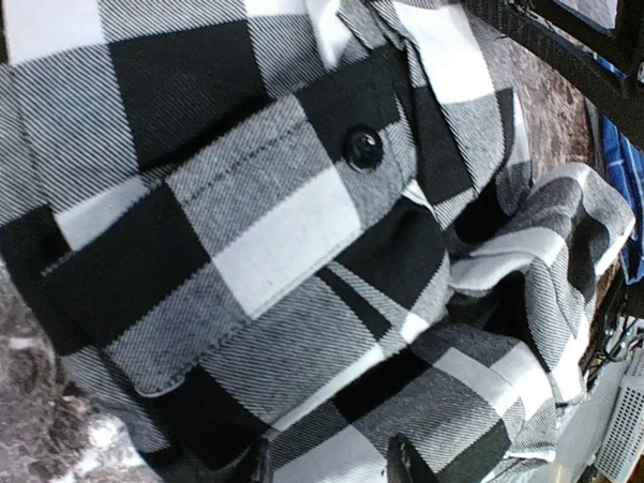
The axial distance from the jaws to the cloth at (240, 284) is 0.017 meters.
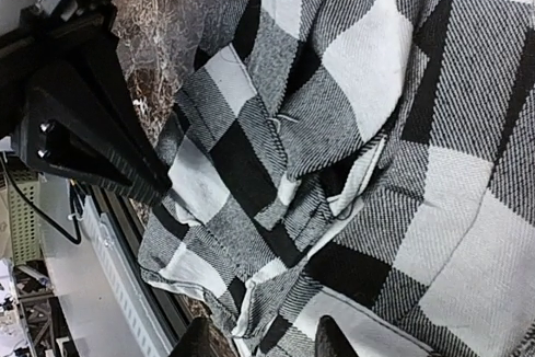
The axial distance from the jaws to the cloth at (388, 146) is 0.038 meters.
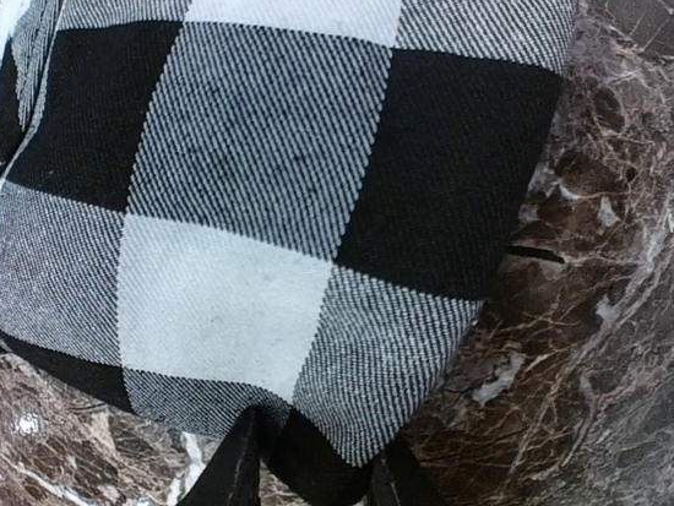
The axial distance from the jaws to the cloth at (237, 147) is 0.006 meters.
